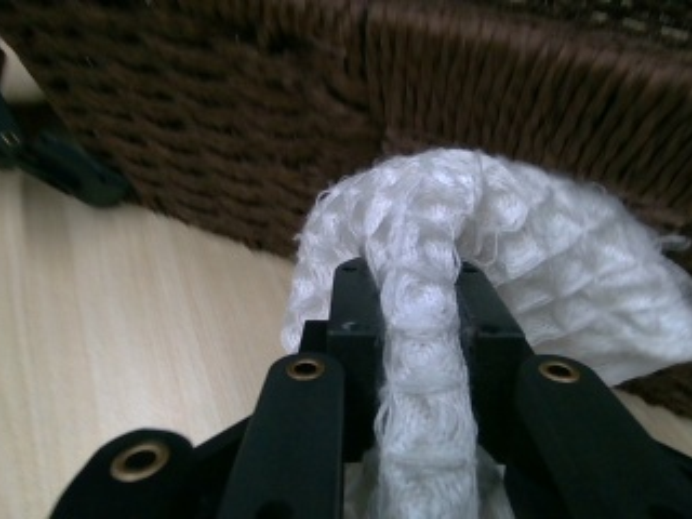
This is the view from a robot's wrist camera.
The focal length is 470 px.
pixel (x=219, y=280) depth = 20.8cm
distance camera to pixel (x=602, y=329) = 9.9cm
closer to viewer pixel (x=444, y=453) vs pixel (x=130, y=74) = Pixel (x=444, y=453)
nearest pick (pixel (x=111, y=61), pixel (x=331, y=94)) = Pixel (x=331, y=94)
